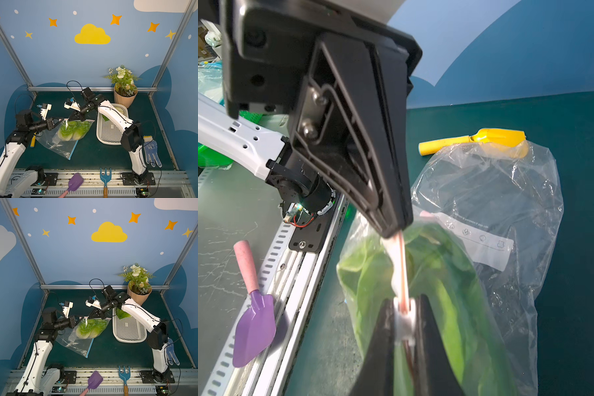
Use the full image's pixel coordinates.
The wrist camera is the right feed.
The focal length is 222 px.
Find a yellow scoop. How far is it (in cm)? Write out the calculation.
Location: (472, 138)
Opposite edges: (418, 145), (524, 135)
Size in the image = sqrt((524 - 418)**2 + (145 - 135)**2) = 106 px
True size ~ 21.3 cm
Depth = focal length * true size / size in the image = 222 * 21.3 / 106 = 44.6 cm
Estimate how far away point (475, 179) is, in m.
0.416
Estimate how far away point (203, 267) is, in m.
0.479
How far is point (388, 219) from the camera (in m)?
0.103
